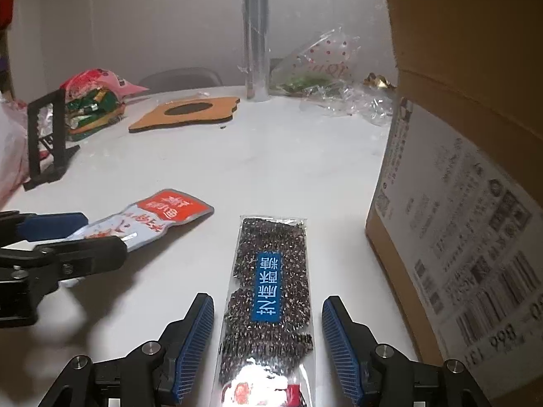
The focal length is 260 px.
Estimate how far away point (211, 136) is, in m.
0.32
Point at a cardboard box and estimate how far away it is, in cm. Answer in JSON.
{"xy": [482, 222], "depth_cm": 6.2}
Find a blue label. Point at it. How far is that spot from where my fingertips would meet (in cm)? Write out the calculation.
Where the fingertips would meet: pixel (266, 305), depth ~ 12.9 cm
Blue label: pixel (268, 265), depth ~ 14.4 cm
Forward = object depth - fingertip depth = 14.4 - 12.9 = 1.5 cm
Right of the fingertips ~ 0.1 cm
Down from the fingertips ~ -2.0 cm
Distance = sqrt(forward**2 + right**2 + down**2) = sqrt(1.5**2 + 0.1**2 + (-2.0)**2) = 2.5 cm
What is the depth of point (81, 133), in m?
0.39
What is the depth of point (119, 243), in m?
0.12
